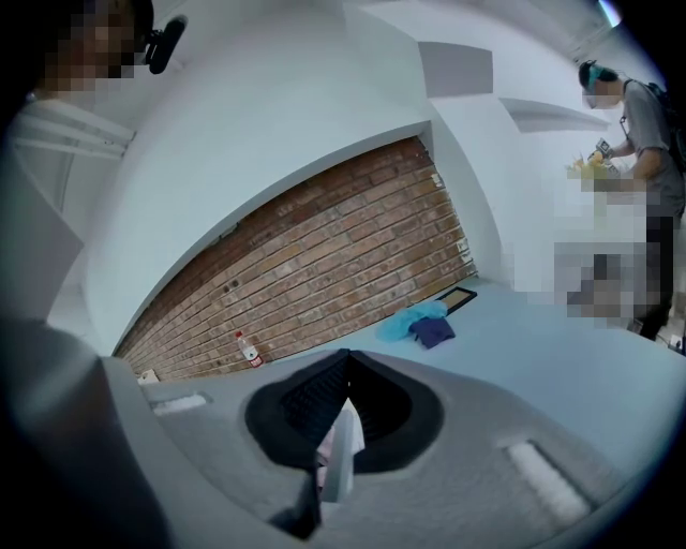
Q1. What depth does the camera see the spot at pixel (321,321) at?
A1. 70.1 centimeters.

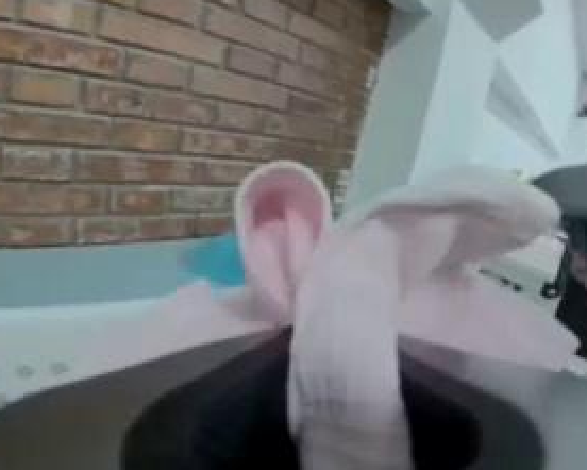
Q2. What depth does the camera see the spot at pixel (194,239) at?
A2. 68.6 centimeters.

